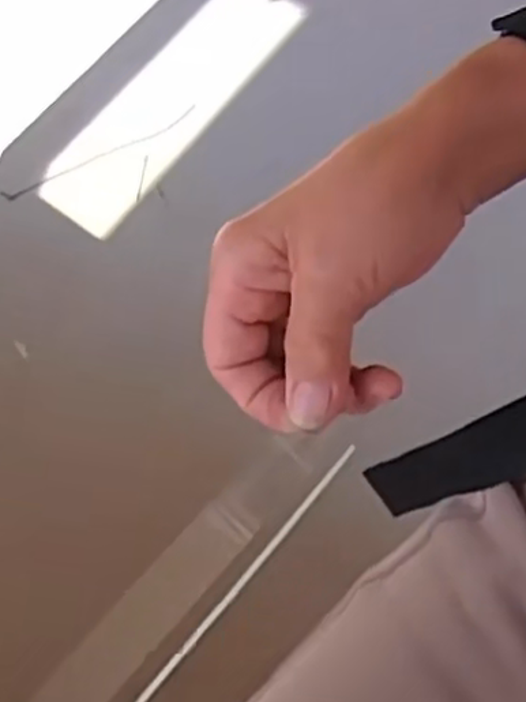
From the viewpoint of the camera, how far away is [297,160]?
111.5cm

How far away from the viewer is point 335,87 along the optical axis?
113.0 centimetres

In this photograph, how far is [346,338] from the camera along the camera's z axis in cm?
30.8

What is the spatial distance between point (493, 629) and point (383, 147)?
0.24 m

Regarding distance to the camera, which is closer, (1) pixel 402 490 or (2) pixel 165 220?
(1) pixel 402 490

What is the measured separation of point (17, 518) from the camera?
102.7 cm

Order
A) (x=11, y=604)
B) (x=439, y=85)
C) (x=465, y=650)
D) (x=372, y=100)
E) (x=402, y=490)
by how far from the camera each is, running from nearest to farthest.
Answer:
(x=439, y=85), (x=465, y=650), (x=402, y=490), (x=11, y=604), (x=372, y=100)

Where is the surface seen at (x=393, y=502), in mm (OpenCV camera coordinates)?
(76, 86, 523)

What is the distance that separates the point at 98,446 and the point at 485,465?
682mm

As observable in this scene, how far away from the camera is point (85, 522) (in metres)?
1.05

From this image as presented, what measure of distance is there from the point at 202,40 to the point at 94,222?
1.001 ft

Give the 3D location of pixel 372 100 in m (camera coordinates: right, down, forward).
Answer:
(0.153, -0.349, 1.158)

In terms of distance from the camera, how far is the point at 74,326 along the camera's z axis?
104.3 cm

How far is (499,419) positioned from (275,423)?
0.15 m

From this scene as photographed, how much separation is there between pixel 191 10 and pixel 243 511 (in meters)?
1.03

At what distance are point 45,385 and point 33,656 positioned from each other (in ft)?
0.98

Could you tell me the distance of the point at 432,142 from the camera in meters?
0.29

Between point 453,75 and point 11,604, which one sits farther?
point 11,604

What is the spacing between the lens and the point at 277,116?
1.10 m

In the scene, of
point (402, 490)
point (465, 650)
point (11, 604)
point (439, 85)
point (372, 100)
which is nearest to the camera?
point (439, 85)

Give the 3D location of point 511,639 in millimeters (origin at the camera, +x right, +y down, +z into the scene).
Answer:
(112, 128, 416)

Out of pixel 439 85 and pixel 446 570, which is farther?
pixel 446 570

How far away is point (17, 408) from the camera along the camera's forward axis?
3.355ft
